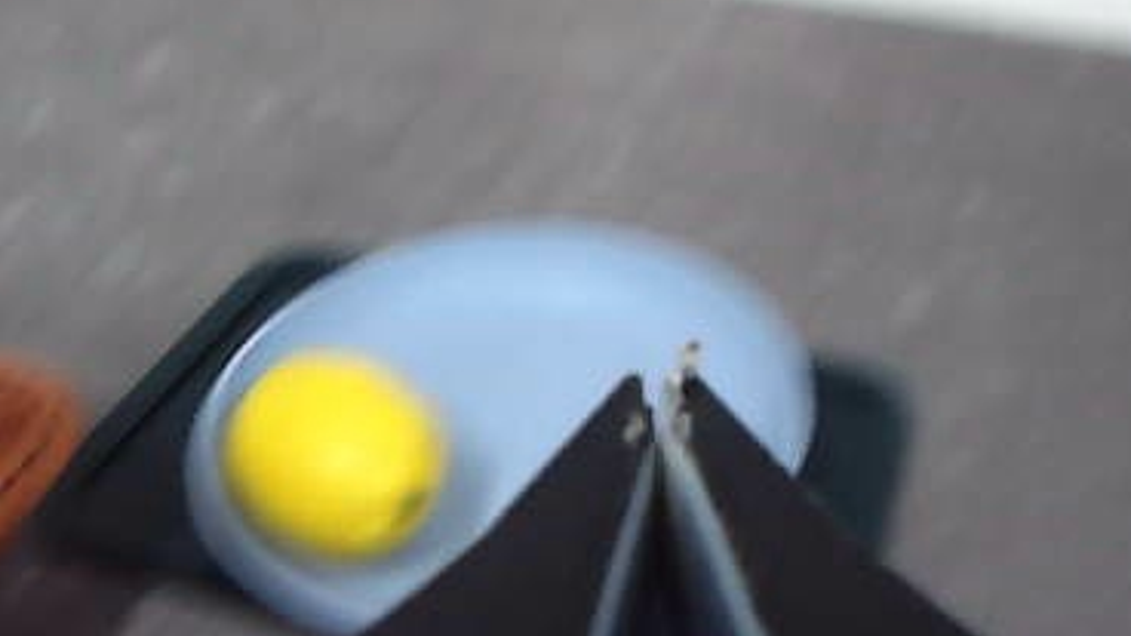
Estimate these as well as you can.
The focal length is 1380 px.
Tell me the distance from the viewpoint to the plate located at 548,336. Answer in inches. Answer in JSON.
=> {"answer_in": 20.5}
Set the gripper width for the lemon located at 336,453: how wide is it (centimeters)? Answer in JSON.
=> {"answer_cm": 6.8}
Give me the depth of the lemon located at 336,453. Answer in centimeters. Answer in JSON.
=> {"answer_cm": 40.5}
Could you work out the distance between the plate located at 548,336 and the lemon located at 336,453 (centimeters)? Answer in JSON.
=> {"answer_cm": 12.7}
